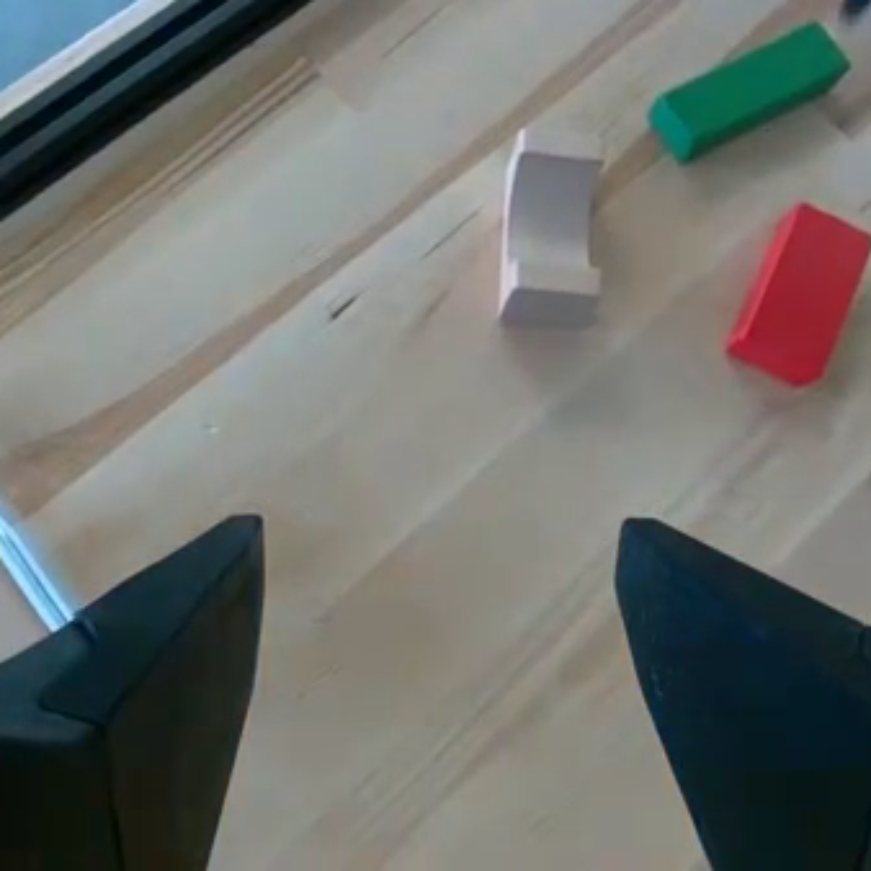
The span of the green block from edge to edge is 2.7cm.
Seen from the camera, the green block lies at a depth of 32.0cm.
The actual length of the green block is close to 8.0cm.
